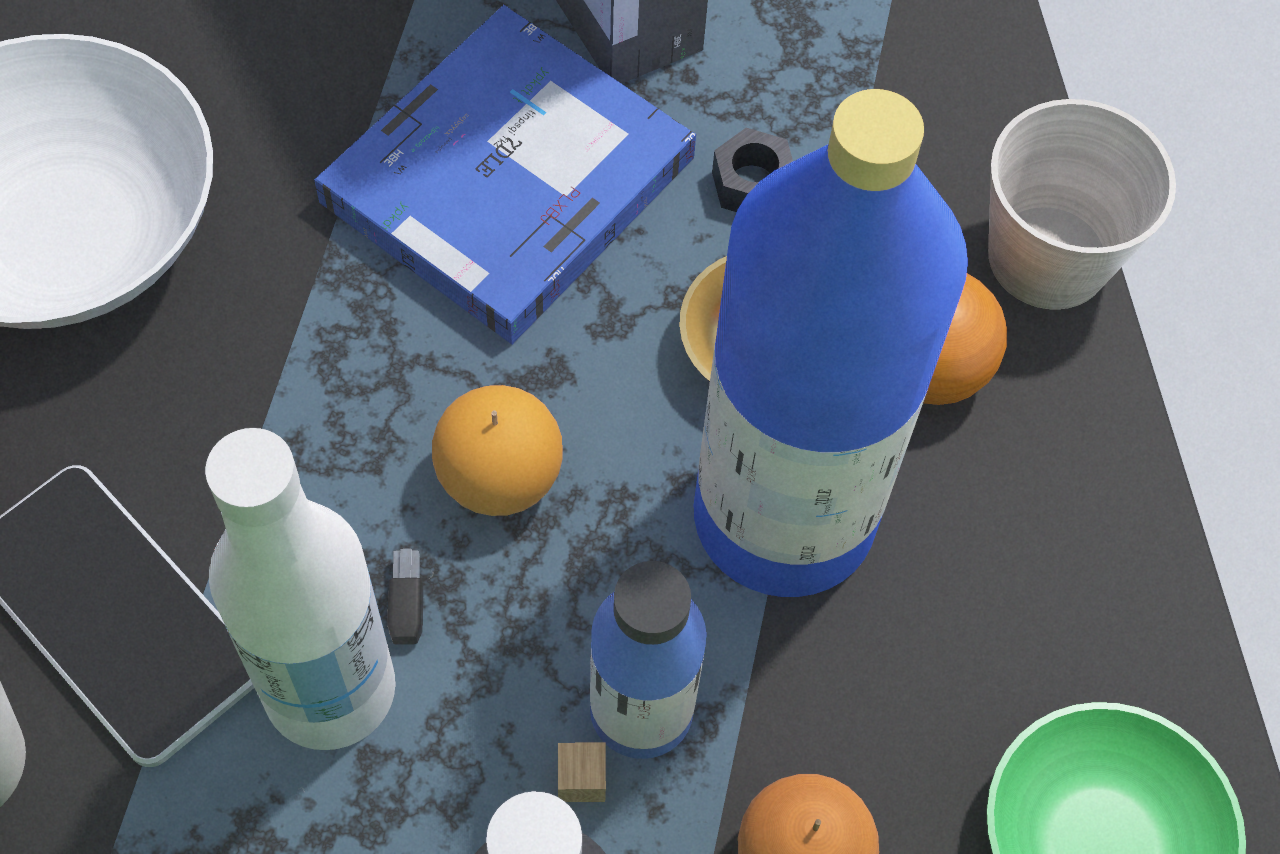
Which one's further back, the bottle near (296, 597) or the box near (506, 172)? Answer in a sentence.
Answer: From the camera's viewpoint, the farther of the bottle near (296, 597) and the box near (506, 172) is the box.
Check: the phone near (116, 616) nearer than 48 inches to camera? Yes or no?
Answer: Yes.
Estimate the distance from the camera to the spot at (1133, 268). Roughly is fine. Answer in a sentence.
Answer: The z-distance from the camera to the spot at (1133, 268) is 82 inches.
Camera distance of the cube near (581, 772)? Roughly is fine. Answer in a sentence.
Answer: The cube near (581, 772) sits 32 inches from the camera.
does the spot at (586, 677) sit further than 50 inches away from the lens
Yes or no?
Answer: No.
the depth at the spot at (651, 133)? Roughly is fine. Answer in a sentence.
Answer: The distance from the camera to the spot at (651, 133) is 38 inches.
